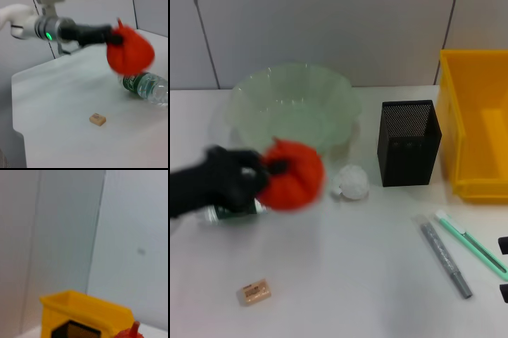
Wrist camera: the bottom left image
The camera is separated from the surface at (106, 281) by 90 cm.
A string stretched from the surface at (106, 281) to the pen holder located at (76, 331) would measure 49 cm.
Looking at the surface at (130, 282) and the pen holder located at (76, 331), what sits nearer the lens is the pen holder located at (76, 331).
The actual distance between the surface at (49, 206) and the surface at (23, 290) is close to 23 cm.
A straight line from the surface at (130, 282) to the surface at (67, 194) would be 43 cm long.
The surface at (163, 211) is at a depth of 80 cm.
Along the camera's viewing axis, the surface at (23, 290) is 54 cm out.
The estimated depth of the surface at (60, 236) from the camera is 65 cm.
